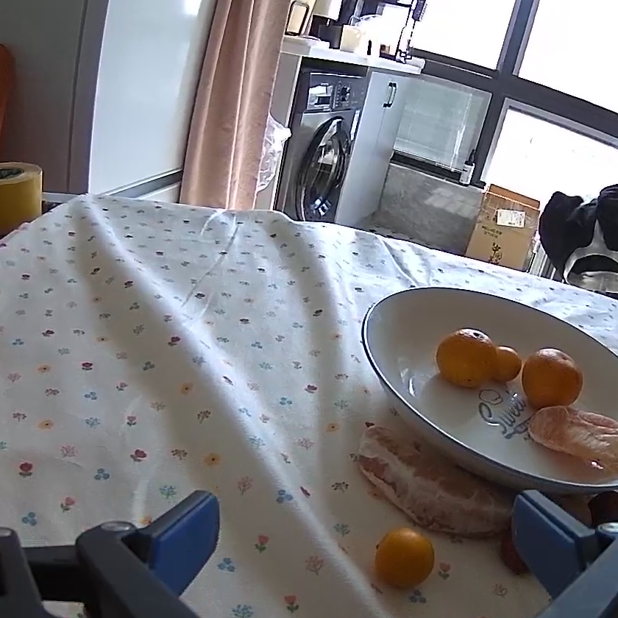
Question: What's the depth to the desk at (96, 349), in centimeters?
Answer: Estimated at 30.2 centimeters.

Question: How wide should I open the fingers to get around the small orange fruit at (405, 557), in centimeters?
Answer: Close to 2.6 centimeters.

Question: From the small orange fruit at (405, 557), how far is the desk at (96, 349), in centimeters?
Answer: ~21.9 centimeters

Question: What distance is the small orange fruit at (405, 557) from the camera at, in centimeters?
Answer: Roughly 21.5 centimeters.

